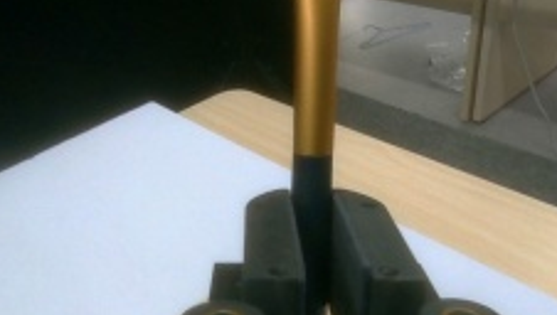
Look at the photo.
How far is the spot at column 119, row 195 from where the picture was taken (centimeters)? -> 38.8 cm
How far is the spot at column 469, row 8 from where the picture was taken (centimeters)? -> 167.9 cm
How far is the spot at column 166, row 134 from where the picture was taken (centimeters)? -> 46.1 cm
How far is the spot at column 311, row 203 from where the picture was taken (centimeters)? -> 9.2 cm
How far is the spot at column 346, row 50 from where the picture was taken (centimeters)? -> 246.0 cm
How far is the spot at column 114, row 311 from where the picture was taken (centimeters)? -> 29.1 cm
